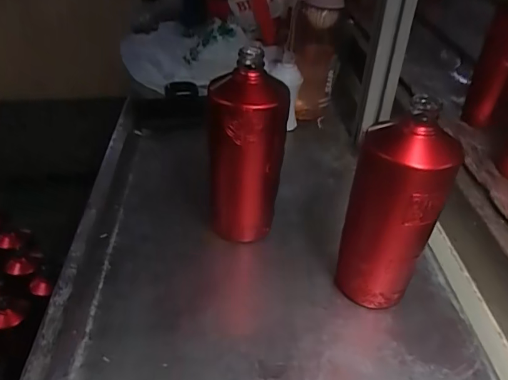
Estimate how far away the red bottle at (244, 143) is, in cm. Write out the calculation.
Edges: (248, 46), (248, 242)
Physical size ≈ 21.7 cm
Apparent size = 242 - 46 = 196 px
Focal length ≈ 450 px
Distance from the camera = focal length * physical size / apparent size = 450 * 21.7 / 196 = 49.8 cm
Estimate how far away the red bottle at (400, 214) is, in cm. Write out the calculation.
Edges: (435, 98), (349, 298)
Physical size ≈ 21.1 cm
Apparent size = sqrt((435 - 349)^2 + (298 - 98)^2) = 218 px
Distance from the camera = focal length * physical size / apparent size = 450 * 21.1 / 218 = 43.6 cm
